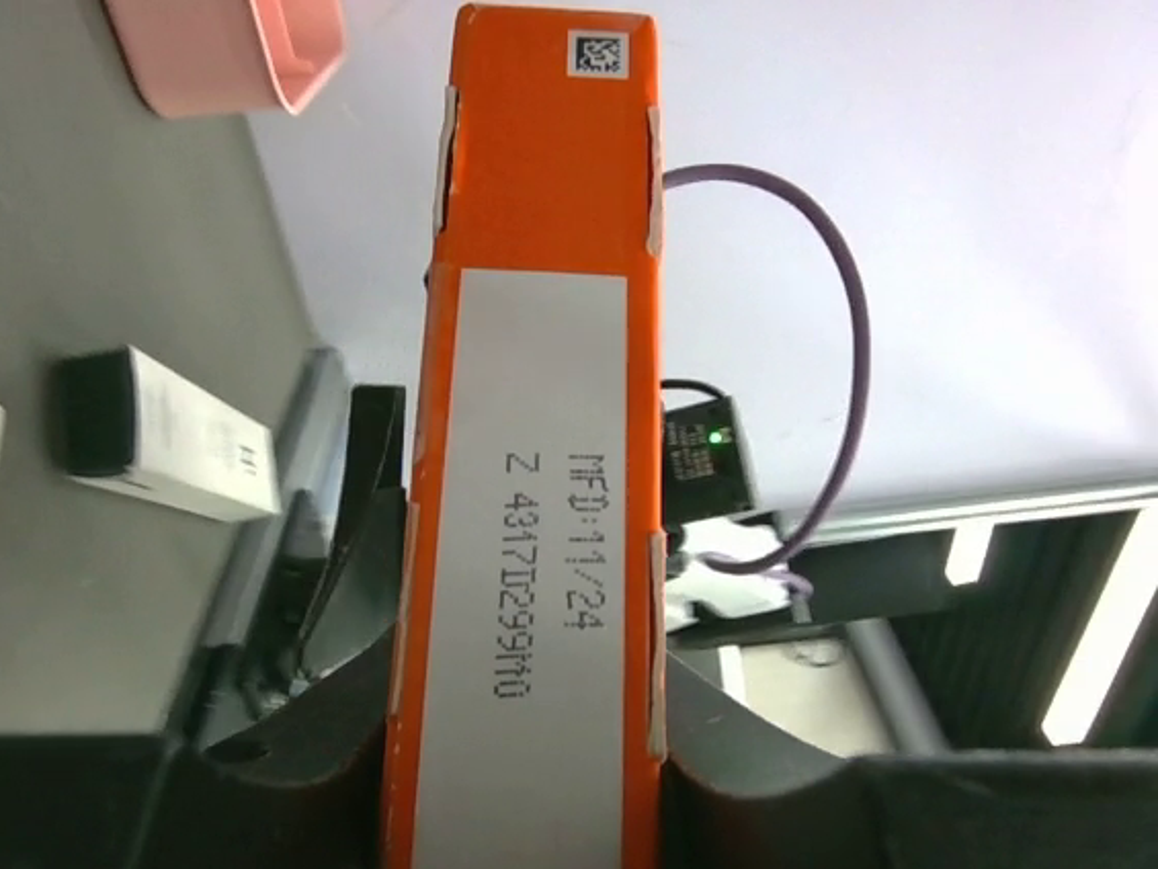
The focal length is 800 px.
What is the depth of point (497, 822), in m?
0.072
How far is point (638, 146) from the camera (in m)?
0.091
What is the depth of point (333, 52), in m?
0.593
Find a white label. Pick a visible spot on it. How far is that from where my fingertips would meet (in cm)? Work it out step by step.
Where the fingertips would meet: at (517, 596), depth ≈ 14.9 cm
White label: at (517, 794), depth ≈ 7.3 cm
Forward = object depth - fingertip depth = 7.3 - 14.9 = -7.6 cm
Right of the fingertips ≈ -0.1 cm
Down from the fingertips ≈ 0.8 cm
Distance = √(forward² + right² + down²) = √((-7.6)² + (-0.1)² + 0.8²) = 7.6 cm
